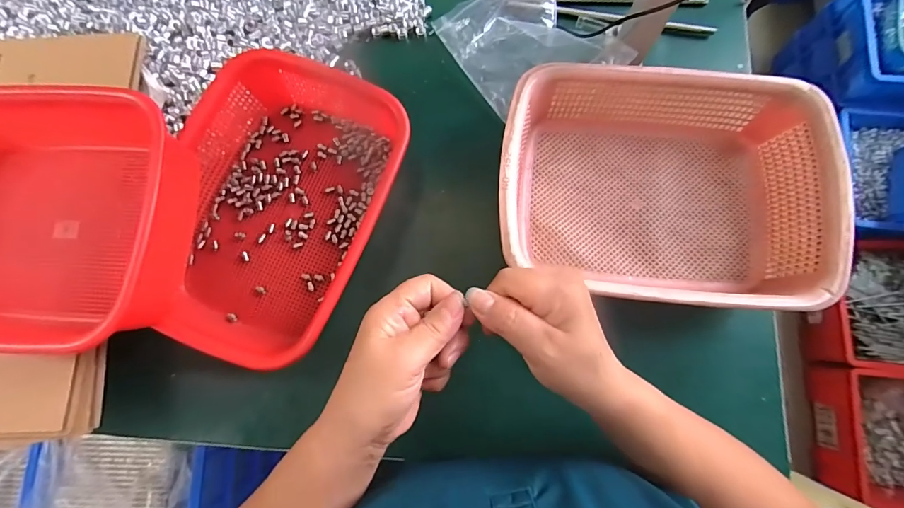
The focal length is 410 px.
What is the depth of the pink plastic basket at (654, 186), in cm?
40.5
